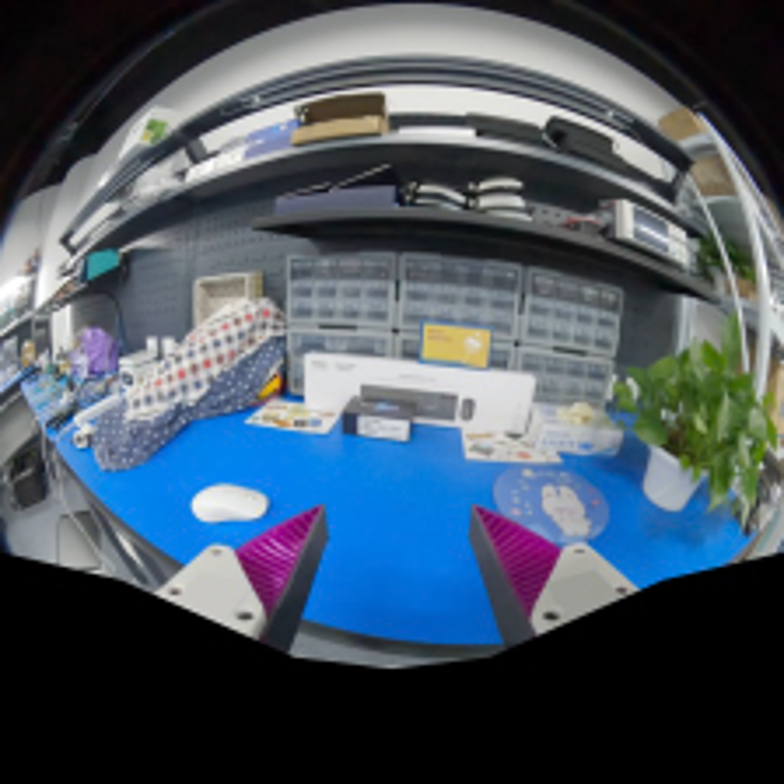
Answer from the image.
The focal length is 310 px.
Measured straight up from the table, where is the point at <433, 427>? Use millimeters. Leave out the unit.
0
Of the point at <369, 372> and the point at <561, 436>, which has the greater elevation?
point at <369, 372>
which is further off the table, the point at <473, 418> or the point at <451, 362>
point at <451, 362>
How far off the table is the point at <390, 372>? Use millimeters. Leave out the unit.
115
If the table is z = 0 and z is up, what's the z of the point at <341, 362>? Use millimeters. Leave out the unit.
126
